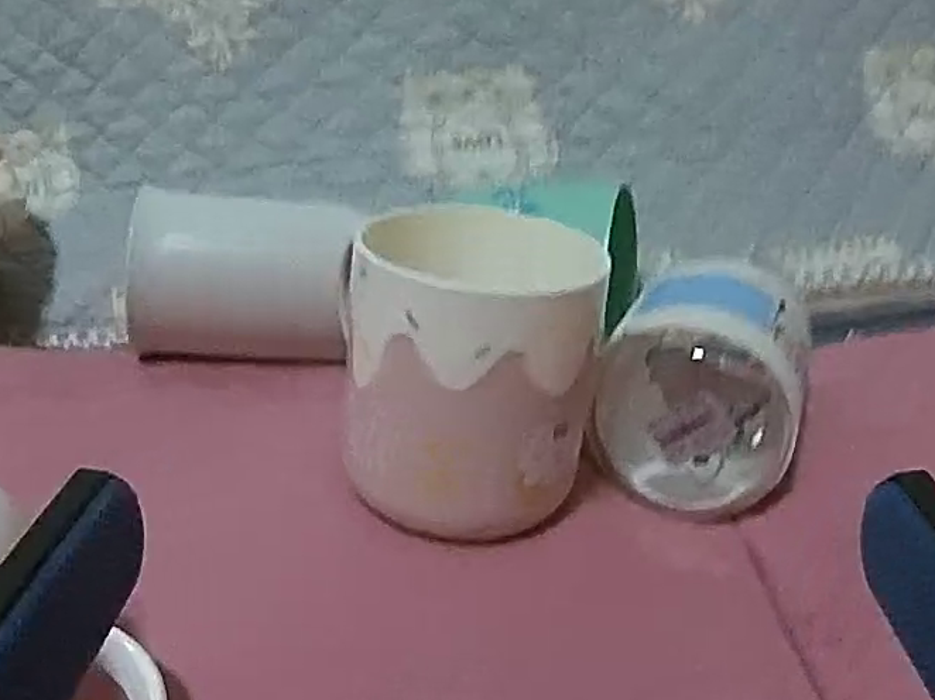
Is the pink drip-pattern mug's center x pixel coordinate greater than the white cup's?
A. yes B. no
A.

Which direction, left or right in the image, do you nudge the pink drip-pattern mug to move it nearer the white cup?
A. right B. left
B.

